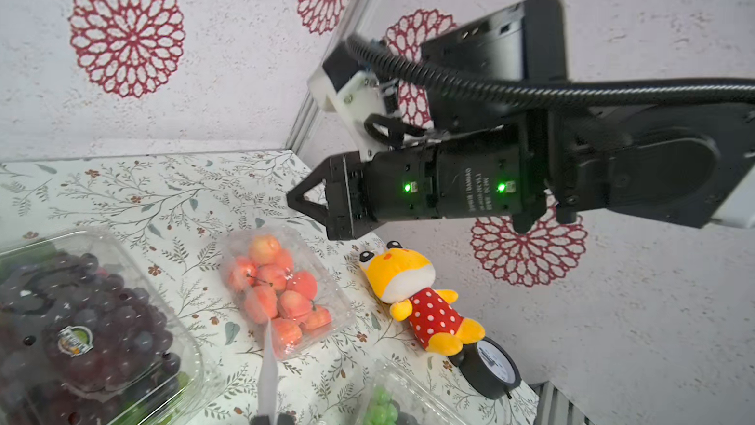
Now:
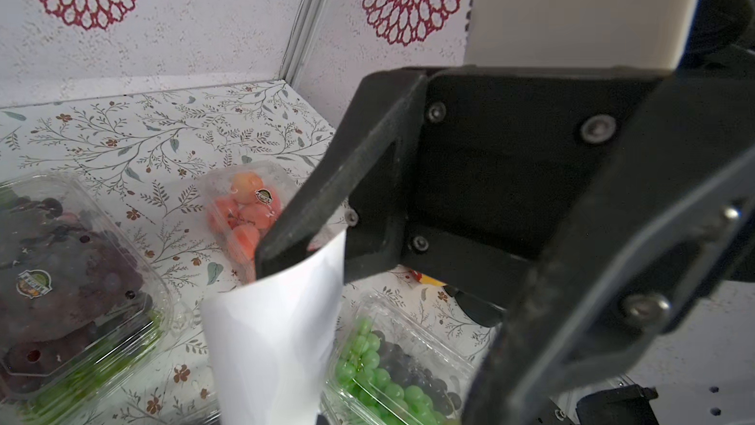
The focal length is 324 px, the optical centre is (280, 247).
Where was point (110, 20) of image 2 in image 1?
[145, 91]
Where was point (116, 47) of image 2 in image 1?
[146, 114]
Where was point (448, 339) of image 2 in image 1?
[457, 411]
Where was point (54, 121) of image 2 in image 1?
[83, 176]
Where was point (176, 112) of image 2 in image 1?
[195, 174]
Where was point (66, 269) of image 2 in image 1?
[102, 326]
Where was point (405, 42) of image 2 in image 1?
hidden
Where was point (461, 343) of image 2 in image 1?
[469, 416]
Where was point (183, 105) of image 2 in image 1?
[201, 168]
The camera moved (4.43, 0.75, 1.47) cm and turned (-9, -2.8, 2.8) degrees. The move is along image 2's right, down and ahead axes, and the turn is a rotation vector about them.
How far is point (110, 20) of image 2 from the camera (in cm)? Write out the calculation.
In image 1: (145, 91)
Lens distortion: small, but non-square pixels can throw off triangulation
Depth ~ 48.7 cm
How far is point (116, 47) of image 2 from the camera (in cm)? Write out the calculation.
In image 1: (146, 114)
Lens distortion: small, but non-square pixels can throw off triangulation
Depth ~ 51.9 cm
